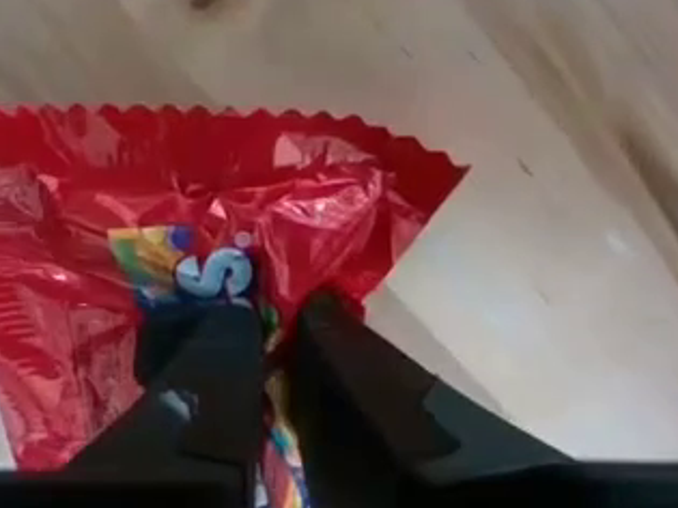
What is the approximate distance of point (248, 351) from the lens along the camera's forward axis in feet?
0.273

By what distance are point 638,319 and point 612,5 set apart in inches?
1.91

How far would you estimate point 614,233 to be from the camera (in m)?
0.109

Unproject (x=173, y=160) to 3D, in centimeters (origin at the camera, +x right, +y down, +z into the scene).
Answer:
(-2.2, -1.3, 9.1)

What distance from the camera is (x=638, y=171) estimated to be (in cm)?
10.5

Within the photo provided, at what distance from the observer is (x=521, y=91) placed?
98 mm

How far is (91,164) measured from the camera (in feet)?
0.295

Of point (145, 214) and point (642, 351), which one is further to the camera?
point (642, 351)

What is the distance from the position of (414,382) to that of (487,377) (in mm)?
44

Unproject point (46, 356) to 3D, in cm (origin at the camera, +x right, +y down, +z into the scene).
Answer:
(-4.3, 1.5, 10.0)

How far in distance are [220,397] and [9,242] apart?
4.3 cm

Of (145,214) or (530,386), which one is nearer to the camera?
(145,214)

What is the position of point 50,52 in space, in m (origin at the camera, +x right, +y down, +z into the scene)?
(-0.039, -0.027, 0.088)

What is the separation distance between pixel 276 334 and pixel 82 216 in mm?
32

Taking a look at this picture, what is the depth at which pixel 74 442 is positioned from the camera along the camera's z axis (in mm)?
105

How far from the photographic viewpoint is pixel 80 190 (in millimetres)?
90

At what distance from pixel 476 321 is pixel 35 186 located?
0.069 metres

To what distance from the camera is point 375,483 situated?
70 millimetres

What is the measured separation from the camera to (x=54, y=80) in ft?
0.296

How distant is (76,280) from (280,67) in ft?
0.136

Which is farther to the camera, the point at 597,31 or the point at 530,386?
the point at 530,386
